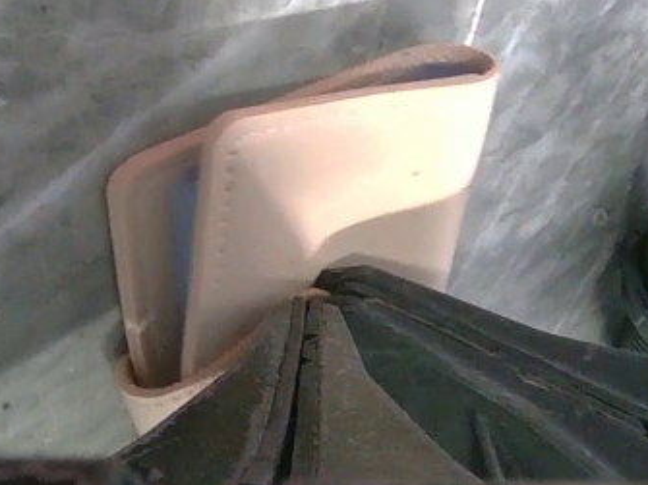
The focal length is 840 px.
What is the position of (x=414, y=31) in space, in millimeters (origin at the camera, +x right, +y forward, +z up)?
(18, 165, 42)

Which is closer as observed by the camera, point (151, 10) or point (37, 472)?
point (37, 472)

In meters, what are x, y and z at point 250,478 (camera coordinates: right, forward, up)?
(-0.006, 0.075, -0.021)

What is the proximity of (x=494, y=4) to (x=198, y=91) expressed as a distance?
3.09 inches

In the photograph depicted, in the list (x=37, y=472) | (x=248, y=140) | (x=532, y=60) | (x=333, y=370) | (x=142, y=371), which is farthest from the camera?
(x=532, y=60)

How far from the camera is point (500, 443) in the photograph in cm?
15.9

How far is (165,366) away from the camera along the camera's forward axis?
0.524 feet

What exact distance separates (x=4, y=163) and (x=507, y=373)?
96mm

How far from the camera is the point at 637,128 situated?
28.1 cm

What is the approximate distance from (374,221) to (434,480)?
0.09m

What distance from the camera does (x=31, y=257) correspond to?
128mm

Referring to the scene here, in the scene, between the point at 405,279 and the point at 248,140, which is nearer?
the point at 248,140

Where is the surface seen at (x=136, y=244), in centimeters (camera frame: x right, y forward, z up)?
(-3.1, 14.0, 0.0)

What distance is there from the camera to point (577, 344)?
0.538 ft

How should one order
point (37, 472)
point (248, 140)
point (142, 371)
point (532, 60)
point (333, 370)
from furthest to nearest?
point (532, 60) → point (142, 371) → point (248, 140) → point (333, 370) → point (37, 472)

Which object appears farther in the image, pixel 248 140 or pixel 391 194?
pixel 391 194

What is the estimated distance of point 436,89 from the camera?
0.510ft

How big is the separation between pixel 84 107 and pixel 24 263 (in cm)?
2.6

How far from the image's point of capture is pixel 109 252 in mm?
135

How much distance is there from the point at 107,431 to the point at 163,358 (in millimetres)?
20

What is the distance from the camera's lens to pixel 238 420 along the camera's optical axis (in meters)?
0.09

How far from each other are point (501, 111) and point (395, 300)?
2.80 inches

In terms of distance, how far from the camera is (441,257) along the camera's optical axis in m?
0.18
